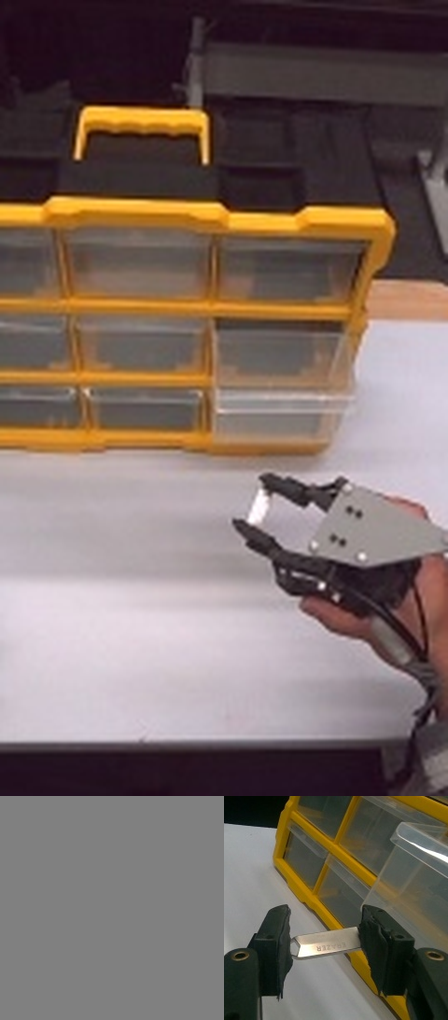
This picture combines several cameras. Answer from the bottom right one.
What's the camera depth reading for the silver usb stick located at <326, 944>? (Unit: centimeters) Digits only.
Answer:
8.9
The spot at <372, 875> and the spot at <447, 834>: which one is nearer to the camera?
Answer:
spot at <447, 834>
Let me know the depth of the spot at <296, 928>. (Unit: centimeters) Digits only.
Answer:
30.6
